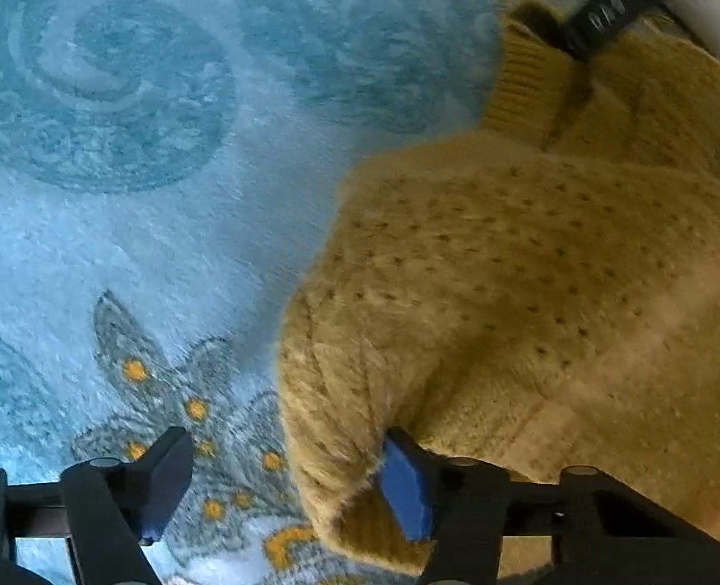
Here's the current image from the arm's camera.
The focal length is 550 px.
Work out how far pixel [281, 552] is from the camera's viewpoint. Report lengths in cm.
Approximately 19.5 cm.
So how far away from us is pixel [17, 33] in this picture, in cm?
Maybe 18.4 cm.
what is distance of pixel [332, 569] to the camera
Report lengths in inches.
7.9 in, roughly.
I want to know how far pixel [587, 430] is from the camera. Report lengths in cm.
Approximately 15.4 cm.
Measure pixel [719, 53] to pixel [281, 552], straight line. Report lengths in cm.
Roughly 50.5 cm in a straight line.
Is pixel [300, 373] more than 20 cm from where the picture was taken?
Nope
